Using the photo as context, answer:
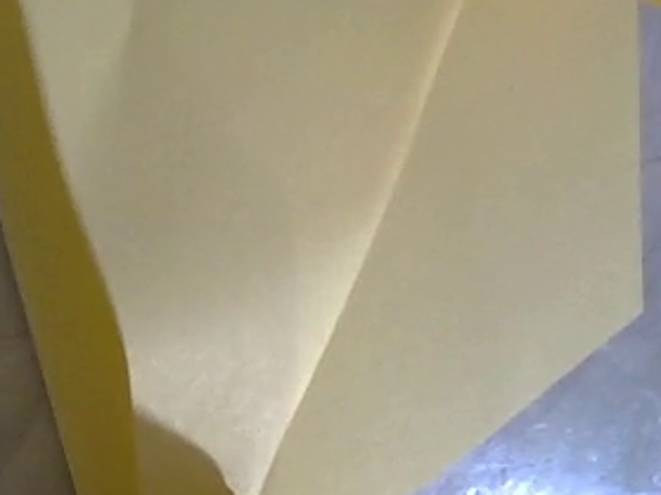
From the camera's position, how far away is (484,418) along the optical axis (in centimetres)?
12.6

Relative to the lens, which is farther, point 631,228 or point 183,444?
point 631,228

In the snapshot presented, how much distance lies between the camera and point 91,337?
7.9cm

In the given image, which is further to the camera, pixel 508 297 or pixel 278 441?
pixel 508 297

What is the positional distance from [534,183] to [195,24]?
5.9 centimetres

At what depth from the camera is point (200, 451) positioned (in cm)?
9.0

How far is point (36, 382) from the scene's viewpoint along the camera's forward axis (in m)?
0.08

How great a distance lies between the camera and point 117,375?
3.20 inches

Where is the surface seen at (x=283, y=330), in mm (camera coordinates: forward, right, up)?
(94, -5, -8)

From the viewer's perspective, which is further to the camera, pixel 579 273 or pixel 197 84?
pixel 579 273

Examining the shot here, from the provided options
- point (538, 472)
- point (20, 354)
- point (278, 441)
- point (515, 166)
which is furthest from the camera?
point (538, 472)

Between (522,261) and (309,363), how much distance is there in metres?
0.04

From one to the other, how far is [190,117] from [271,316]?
23mm

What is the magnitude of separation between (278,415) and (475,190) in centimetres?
3.7

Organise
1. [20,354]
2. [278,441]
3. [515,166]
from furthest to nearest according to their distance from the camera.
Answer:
[515,166] > [278,441] > [20,354]

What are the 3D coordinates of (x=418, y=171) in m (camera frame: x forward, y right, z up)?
(0.105, 0.010, 0.009)

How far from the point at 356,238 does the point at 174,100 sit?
0.03 metres

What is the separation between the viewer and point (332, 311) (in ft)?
0.33

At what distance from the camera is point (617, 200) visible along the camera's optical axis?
13.8 centimetres

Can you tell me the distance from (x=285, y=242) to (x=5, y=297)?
28 mm

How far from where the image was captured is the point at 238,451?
93mm

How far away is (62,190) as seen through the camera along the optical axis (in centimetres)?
7.4

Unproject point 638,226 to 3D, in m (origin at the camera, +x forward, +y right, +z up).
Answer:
(0.145, 0.046, 0.003)
